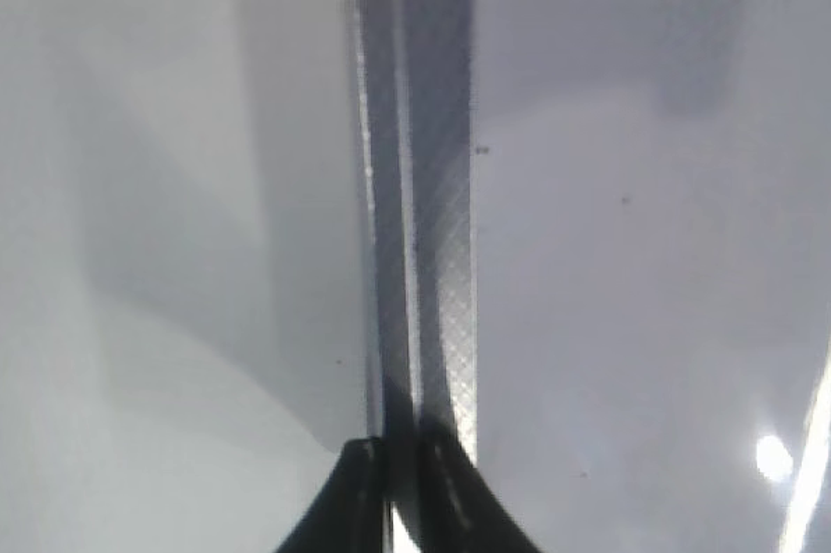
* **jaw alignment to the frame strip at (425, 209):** right 0.4 centimeters, up 4.5 centimeters
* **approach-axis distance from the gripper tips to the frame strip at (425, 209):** 2.4 centimeters
